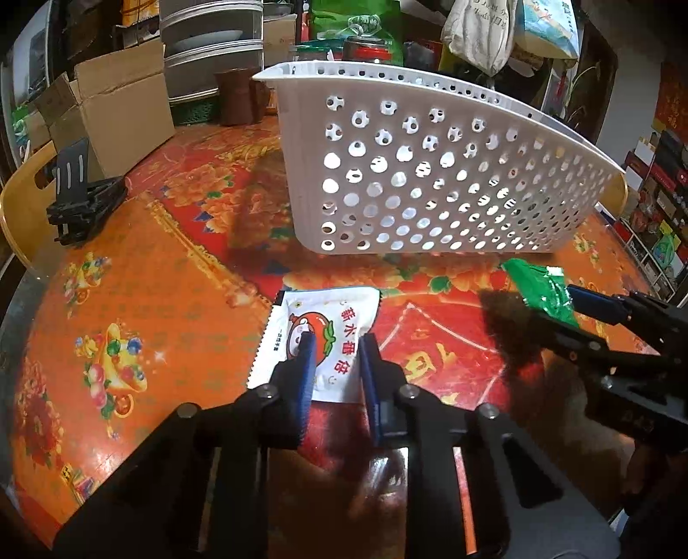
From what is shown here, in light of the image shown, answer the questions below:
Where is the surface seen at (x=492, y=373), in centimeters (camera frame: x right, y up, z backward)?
(9.7, -6.2, -13.5)

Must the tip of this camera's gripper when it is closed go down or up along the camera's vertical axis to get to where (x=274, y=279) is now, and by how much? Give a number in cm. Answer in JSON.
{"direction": "up", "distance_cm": 3.1}

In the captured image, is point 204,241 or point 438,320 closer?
point 438,320

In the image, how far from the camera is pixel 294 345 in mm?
134

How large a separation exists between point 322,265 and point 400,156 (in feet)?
0.314

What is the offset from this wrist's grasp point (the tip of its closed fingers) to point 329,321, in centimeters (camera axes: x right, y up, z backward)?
(-0.3, 1.0, -0.3)

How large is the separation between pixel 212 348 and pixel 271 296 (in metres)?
0.051

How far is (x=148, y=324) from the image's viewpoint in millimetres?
144

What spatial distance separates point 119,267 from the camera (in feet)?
0.569

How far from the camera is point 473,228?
0.528ft

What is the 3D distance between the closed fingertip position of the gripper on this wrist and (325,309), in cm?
1.9

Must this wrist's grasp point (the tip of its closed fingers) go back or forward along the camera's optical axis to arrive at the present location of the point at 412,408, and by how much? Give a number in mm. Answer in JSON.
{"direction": "back", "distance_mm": 61}

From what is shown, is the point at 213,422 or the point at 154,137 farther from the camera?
the point at 154,137

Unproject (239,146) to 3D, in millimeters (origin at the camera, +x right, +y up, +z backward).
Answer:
(-139, 182, -333)

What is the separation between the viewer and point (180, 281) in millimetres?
169

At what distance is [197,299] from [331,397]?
4.28 inches

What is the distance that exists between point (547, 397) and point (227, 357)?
205mm

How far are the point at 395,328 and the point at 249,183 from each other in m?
0.209

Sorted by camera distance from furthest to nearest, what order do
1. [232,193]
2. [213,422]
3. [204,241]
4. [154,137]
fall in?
[154,137] > [232,193] > [204,241] > [213,422]

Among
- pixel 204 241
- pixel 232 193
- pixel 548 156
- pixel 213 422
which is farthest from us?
pixel 232 193

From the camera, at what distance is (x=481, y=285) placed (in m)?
0.182

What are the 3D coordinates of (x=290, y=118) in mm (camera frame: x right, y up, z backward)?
(-21, 70, -104)

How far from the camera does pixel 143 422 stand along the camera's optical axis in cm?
10.1

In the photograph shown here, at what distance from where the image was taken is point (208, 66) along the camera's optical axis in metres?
0.356

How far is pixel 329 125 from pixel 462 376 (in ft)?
0.494

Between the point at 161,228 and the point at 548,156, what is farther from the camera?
the point at 161,228

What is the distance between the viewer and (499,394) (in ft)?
0.410
